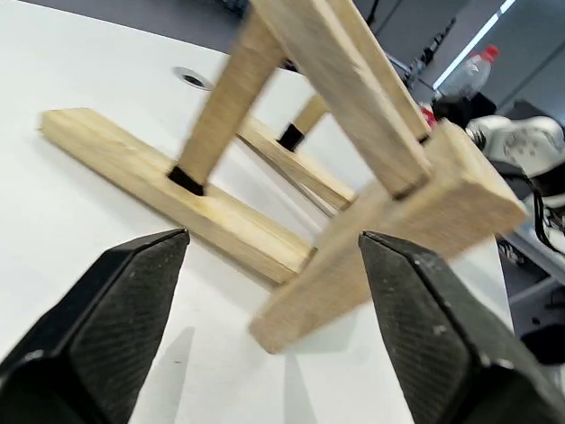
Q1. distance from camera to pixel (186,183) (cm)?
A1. 19.4cm

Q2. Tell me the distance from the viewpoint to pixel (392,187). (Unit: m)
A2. 0.126m

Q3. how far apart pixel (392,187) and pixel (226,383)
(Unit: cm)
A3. 12.8cm

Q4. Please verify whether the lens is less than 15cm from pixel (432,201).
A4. yes

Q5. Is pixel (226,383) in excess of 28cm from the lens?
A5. no

